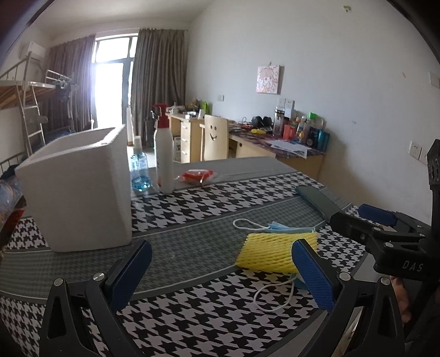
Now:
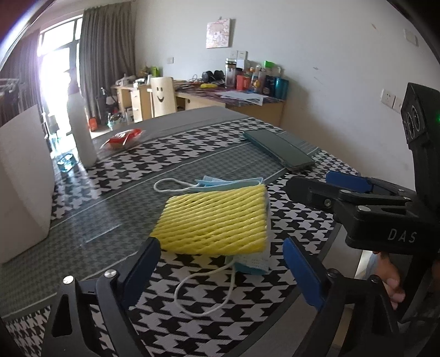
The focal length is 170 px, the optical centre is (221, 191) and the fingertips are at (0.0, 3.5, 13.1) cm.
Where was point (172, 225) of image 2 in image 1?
[254, 253]
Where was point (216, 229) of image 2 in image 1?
[287, 257]
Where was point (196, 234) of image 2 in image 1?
[273, 259]
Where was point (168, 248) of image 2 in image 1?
[251, 267]
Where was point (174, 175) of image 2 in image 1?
[247, 216]
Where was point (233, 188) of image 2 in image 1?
[296, 232]
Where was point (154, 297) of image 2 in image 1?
[239, 299]
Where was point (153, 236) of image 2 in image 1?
[239, 258]
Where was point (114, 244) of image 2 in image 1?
[204, 261]
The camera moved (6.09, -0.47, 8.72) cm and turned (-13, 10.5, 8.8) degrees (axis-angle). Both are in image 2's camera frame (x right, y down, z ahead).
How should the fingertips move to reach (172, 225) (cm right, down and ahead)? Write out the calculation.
Match in image 1: (254, 253)
Lens distortion: too large to triangulate
Depth by eye ≈ 15.7 cm
Right of the camera ≈ -4.7 cm
Down from the camera ≈ 3.3 cm
From the fingertips = (right, down, depth) - fingertips = (-4.7, 3.3, 15.7) - (0.0, 3.5, 13.1) = (-4.7, -0.2, 2.6) cm
Between the fingers? no
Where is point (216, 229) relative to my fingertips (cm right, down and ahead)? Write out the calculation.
Match in image 1: (287, 257)
Lens distortion: too large to triangulate
Depth by eye ≈ 13.7 cm
Right of the camera = (x - centre x) * depth / focal length = (216 - 221) * 13.7 / 170 = -0.4 cm
Down from the camera = (y - centre y) * depth / focal length = (229 - 191) * 13.7 / 170 = 3.1 cm
From the fingertips = (right, down, depth) - fingertips = (-0.4, 3.1, 13.7) - (0.0, 3.5, 13.1) = (-0.4, -0.4, 0.6) cm
Between the fingers? maybe
